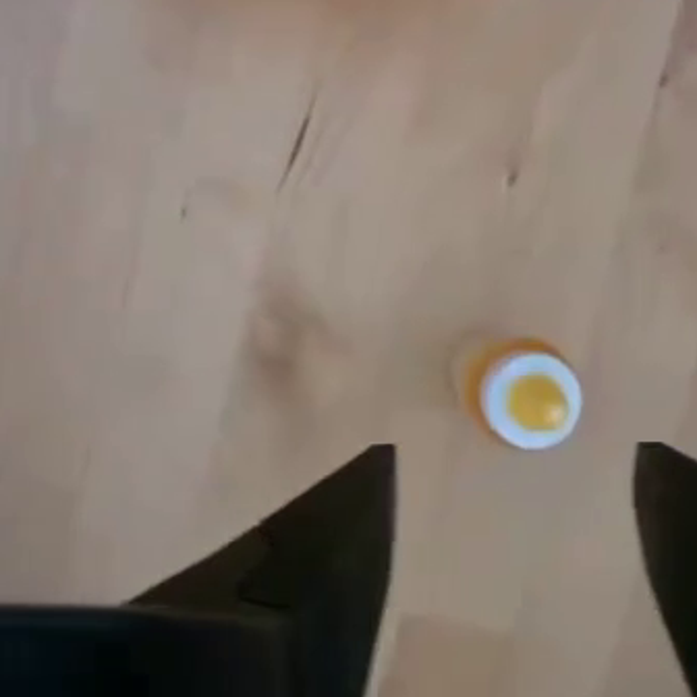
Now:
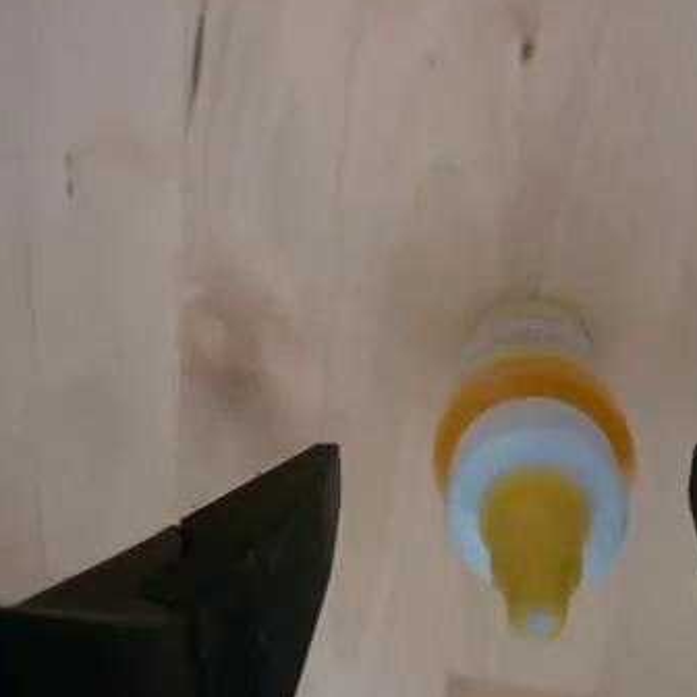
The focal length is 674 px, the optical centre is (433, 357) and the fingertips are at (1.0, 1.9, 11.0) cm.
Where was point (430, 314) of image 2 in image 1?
[428, 336]
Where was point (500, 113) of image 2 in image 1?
[491, 213]
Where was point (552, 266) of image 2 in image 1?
[512, 314]
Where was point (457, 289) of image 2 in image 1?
[449, 321]
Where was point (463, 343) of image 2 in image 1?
[452, 357]
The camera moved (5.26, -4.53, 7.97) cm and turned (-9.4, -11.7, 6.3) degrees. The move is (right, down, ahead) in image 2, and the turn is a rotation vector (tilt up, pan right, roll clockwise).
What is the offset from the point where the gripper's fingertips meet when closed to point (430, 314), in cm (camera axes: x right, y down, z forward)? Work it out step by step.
Same point in image 1: (428, 336)
Lens distortion: small
With the camera's turn undone = (428, 336) rotated by (9.4, 11.7, -6.3) degrees = (560, 215)
Disparity in x = 560 - 430 = 130 px
Pixels from centre = 560 - 433 = 127 px
Depth = (focal length * move right - pixels from centre * move ahead) / disparity = (674 * 5.26 - 127 * 7.97) / 130 = (3545.24 - 1012.19) / 130 = 2533.05 / 130 = 19.5 cm
Right of the camera = (x - centre x) * depth / focal length = (430 - 433) * 19.5 / 674 = -0.1 cm
Down from the camera = (y - centre y) * depth / focal length = (314 - 357) * 19.5 / 674 = -1.2 cm
Offset = (right, down, depth) - fingertips = (-0.1, -1.2, 19.5) - (1.0, 1.9, 11.0) = (-1.1, -3.1, 8.5) cm
Between the fingers? no
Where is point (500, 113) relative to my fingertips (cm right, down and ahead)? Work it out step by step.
Same point in image 1: (491, 213)
Lens distortion: small
With the camera's turn undone = (491, 213) rotated by (9.4, 11.7, -6.3) degrees = (617, 70)
Disparity in x = 617 - 500 = 117 px
Pixels from centre = 617 - 433 = 184 px
Depth = (focal length * move right - pixels from centre * move ahead) / disparity = (674 * 5.26 - 184 * 7.97) / 117 = (3545.24 - 1466.48) / 117 = 2078.76 / 117 = 17.8 cm
Right of the camera = (x - centre x) * depth / focal length = (500 - 433) * 17.8 / 674 = 1.8 cm
Down from the camera = (y - centre y) * depth / focal length = (113 - 357) * 17.8 / 674 = -6.4 cm
Offset = (right, down, depth) - fingertips = (1.8, -6.4, 17.8) - (1.0, 1.9, 11.0) = (0.8, -8.3, 6.8) cm
Between the fingers? no
